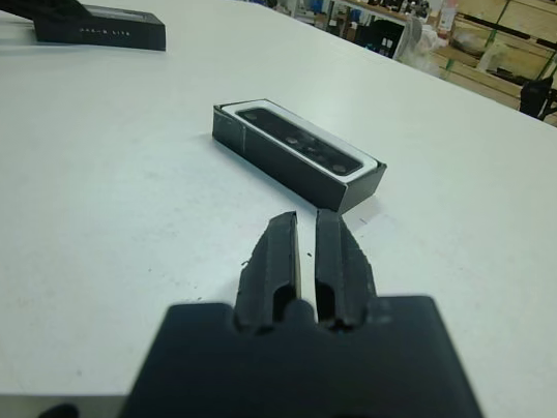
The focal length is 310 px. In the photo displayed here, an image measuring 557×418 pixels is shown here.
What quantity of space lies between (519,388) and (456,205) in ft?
0.435

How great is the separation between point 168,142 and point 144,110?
0.155ft

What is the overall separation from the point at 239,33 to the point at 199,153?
410 millimetres

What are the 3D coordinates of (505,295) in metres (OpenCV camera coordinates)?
(0.116, 0.044, 0.144)

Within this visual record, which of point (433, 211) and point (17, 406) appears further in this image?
point (433, 211)

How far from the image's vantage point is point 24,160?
158mm

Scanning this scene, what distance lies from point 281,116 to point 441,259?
13.7 cm

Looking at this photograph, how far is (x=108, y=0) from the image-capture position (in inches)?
20.51

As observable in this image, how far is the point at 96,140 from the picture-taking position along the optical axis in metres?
0.186

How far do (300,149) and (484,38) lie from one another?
11.239ft

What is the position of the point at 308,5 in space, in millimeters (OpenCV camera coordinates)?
(430, -2892, 4559)

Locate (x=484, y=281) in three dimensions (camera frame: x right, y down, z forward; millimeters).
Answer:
(107, 38, 149)

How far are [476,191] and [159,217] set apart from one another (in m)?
0.230

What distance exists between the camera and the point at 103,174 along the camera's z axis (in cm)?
16.1

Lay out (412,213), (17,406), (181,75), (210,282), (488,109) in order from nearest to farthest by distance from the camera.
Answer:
(17,406)
(210,282)
(412,213)
(181,75)
(488,109)

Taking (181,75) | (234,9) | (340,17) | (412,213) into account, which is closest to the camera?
(412,213)

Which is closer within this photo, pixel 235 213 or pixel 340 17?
pixel 235 213

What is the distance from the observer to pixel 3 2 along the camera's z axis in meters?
0.272

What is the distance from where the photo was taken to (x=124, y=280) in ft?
0.372

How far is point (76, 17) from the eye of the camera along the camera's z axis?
0.300 meters

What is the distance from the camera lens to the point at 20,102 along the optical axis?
20.3 centimetres

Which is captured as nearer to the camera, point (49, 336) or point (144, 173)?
point (49, 336)

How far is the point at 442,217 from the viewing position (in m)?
0.192
